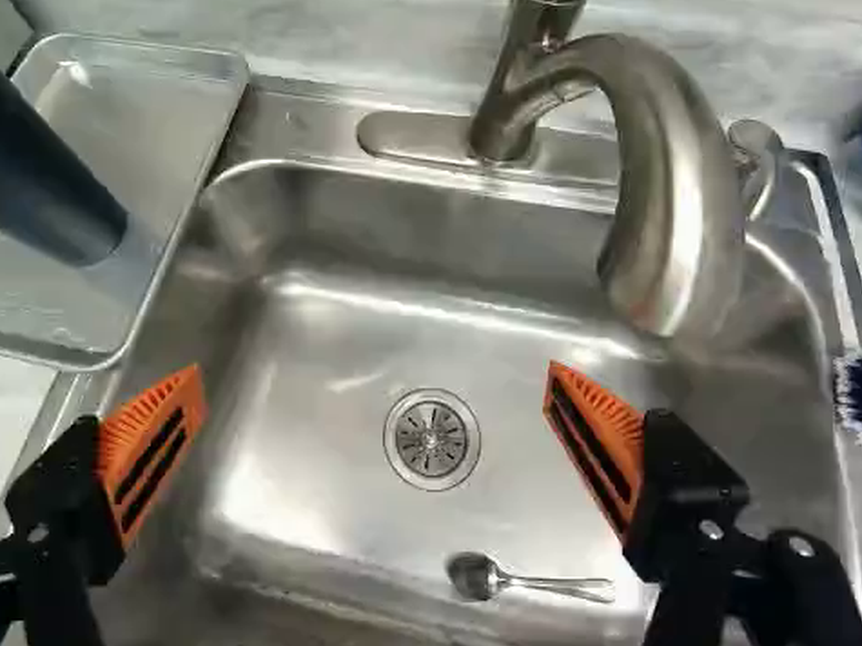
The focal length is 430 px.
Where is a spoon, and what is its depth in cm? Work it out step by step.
Pixel: (527, 579)
Endpoints: (447, 576), (608, 579)
Span in pixels = √((608 − 447)² + (579 − 576)²) = 161 px
True span ≈ 16.8 cm
Distance = focal length × true span ÷ span in pixels = 430 × 16.8 ÷ 161 = 44.9 cm
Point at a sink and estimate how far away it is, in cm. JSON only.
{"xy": [318, 338], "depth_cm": 55.2}
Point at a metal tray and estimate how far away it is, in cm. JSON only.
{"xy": [127, 75], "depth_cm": 45.9}
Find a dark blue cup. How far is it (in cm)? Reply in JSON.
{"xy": [0, 149], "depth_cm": 25.5}
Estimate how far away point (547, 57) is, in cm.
25.7
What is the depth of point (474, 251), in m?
0.475
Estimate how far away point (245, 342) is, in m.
0.530
